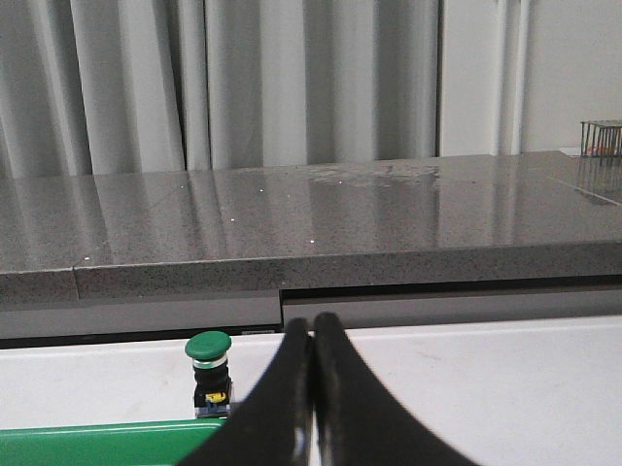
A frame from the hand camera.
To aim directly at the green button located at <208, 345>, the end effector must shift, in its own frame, down.
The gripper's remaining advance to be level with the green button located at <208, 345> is 242 mm.
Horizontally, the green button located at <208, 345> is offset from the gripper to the left.
